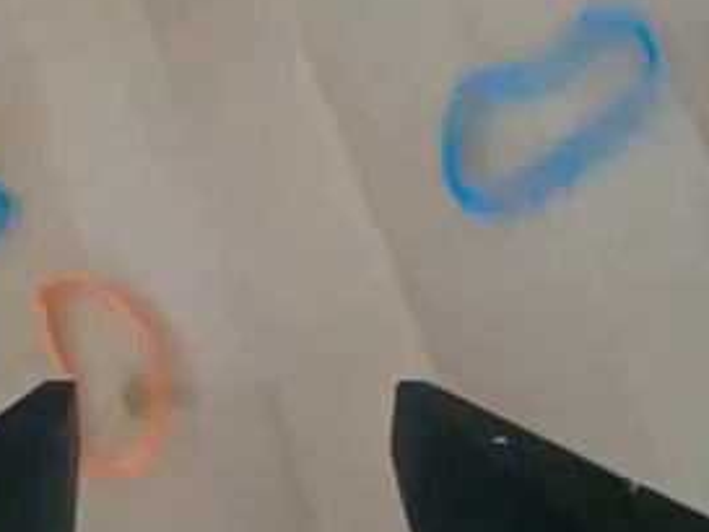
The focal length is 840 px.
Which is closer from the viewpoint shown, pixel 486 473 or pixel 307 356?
pixel 486 473

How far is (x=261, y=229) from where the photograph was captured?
273mm

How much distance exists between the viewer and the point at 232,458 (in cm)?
25.9

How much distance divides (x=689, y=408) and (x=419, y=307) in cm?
7.6

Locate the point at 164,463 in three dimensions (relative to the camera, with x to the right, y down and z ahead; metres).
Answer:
(-0.060, 0.063, 0.261)

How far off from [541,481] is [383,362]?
0.593 feet

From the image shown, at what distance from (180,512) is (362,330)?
0.263 feet

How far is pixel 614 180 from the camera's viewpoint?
26.6cm

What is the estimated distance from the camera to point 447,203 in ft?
0.882

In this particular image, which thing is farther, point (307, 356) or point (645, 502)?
point (307, 356)

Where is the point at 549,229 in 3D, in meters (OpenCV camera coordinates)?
(0.055, -0.011, 0.265)

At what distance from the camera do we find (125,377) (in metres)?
0.268

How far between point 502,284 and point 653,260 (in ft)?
0.133

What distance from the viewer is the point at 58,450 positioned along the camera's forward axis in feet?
0.277

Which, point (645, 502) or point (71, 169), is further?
point (71, 169)

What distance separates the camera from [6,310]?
0.276 metres

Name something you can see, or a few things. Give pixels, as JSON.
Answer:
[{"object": "orange band", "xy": [115, 364]}]

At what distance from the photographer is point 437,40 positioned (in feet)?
0.916
